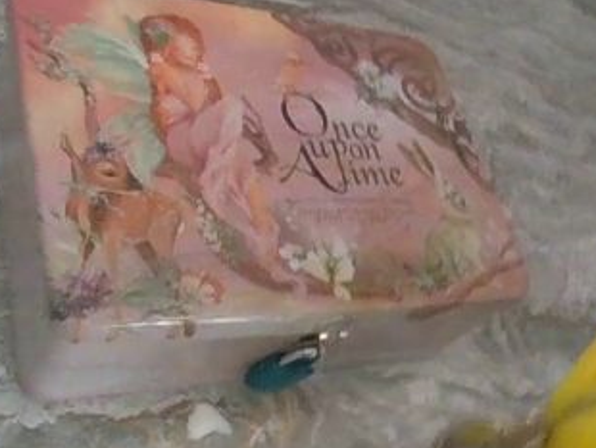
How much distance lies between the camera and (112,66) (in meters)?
0.343

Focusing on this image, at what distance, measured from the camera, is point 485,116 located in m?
0.602

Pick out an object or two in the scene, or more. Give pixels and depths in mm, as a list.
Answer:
- pink box [247, 162]: 350 mm
- key [285, 370]: 355 mm

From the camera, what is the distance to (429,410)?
42.7 centimetres

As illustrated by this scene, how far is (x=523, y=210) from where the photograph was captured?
1.837 feet

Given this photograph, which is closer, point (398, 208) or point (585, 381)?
point (585, 381)

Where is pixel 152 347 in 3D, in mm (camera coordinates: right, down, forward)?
(-57, 49, 302)

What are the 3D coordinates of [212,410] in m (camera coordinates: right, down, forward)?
(-0.041, 0.091, 0.372)

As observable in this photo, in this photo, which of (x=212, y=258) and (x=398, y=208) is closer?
(x=212, y=258)

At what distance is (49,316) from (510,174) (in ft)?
1.319

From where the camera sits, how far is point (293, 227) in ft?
1.124

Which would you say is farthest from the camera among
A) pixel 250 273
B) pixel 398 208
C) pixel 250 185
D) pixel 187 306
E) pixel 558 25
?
pixel 558 25

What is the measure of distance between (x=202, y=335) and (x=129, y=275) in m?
0.038

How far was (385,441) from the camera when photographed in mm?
404

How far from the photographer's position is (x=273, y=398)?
0.389 metres

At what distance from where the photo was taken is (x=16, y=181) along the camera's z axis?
1.103ft

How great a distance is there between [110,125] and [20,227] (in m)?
0.057

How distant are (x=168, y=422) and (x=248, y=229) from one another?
10.3cm
